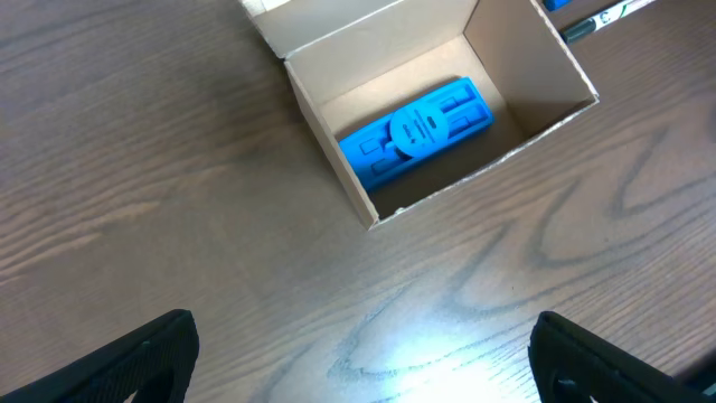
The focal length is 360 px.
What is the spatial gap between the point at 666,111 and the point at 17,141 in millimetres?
650

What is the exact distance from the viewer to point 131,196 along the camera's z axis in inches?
13.49

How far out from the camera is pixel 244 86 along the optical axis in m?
0.36

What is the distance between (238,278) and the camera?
335 mm

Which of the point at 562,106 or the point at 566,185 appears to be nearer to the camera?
the point at 562,106

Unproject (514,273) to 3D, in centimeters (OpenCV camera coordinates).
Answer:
(14.5, 6.8, 34.3)

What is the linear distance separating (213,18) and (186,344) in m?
0.38

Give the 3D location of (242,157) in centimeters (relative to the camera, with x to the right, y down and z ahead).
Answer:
(-11.5, -4.4, 35.1)

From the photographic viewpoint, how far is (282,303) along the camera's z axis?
333mm

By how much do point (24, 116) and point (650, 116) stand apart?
628 mm

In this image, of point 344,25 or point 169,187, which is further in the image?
point 169,187

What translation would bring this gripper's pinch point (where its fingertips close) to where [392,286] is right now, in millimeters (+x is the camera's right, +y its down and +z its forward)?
(30, 44, 243)

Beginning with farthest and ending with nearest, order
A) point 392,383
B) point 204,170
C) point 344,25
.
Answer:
point 204,170 → point 392,383 → point 344,25

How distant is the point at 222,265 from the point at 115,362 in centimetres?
28.4

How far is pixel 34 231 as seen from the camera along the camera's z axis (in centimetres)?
33.5

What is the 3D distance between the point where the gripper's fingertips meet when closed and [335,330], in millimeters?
251

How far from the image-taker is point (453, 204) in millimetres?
351

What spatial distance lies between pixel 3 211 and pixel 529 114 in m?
0.50

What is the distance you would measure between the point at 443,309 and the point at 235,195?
22.3 cm

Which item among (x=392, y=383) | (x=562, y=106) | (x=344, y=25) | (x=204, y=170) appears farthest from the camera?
(x=204, y=170)

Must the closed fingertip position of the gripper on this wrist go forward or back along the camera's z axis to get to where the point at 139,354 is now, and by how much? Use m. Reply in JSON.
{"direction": "back", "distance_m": 0.023}

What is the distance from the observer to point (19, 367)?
1.044ft

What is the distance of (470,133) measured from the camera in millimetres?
340

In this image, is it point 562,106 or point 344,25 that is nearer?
point 344,25

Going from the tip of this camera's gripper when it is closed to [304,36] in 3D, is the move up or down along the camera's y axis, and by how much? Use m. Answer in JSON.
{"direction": "up", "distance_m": 0.159}

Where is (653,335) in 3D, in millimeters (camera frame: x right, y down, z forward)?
(277, 125, 339)

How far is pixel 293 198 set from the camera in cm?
34.7
